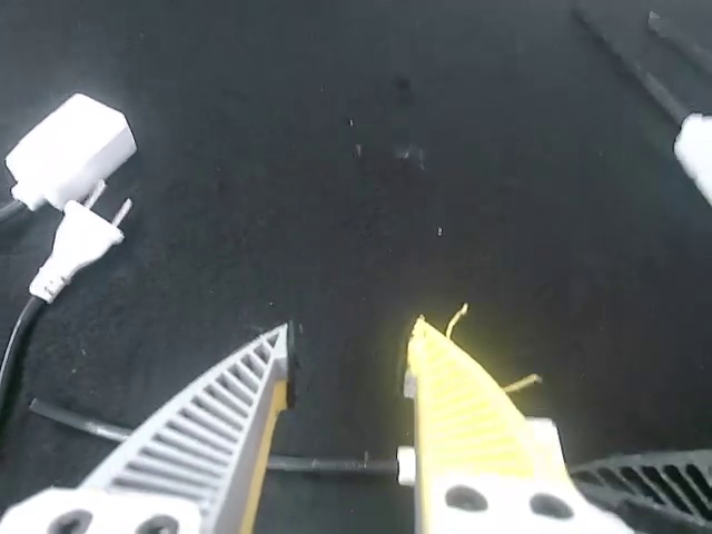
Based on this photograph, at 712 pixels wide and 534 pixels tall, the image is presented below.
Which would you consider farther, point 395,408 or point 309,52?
point 309,52

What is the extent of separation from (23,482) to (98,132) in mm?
147

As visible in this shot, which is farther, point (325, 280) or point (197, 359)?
point (325, 280)

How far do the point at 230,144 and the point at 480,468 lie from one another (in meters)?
0.221

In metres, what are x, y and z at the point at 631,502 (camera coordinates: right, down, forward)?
(0.063, 0.053, 0.111)

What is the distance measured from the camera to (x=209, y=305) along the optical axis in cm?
21.1

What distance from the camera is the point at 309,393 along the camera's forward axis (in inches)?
7.63

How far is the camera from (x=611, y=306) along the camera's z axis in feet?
0.747

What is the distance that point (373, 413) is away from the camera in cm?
19.1

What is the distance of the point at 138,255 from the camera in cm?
22.1

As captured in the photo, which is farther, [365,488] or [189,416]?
[365,488]

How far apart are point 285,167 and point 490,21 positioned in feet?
0.645

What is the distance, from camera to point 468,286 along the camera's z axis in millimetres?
227

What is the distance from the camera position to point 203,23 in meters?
0.321

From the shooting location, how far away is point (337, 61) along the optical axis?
1.022 feet

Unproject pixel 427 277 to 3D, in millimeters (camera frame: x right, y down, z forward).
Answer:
(38, 8, 228)

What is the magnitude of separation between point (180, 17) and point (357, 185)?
174 millimetres
